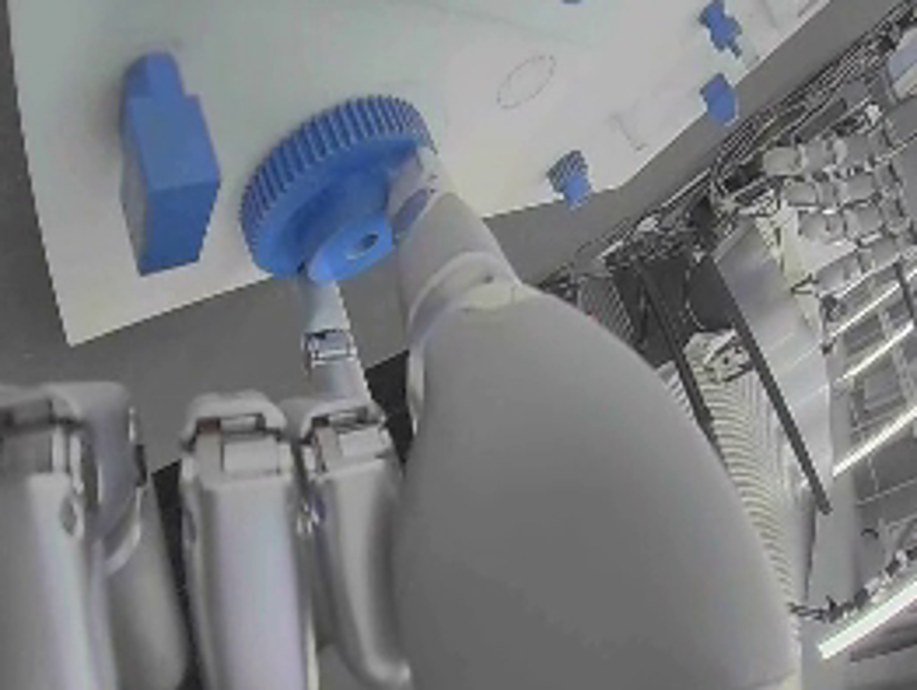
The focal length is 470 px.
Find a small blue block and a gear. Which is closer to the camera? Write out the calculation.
Small blue block: at (162, 155), depth ≈ 6.4 cm
Gear: at (330, 190), depth ≈ 12.0 cm
Depths: 6.4 < 12.0
Answer: small blue block
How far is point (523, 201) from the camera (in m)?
0.267
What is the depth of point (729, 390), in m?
1.656
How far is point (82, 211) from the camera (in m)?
0.085
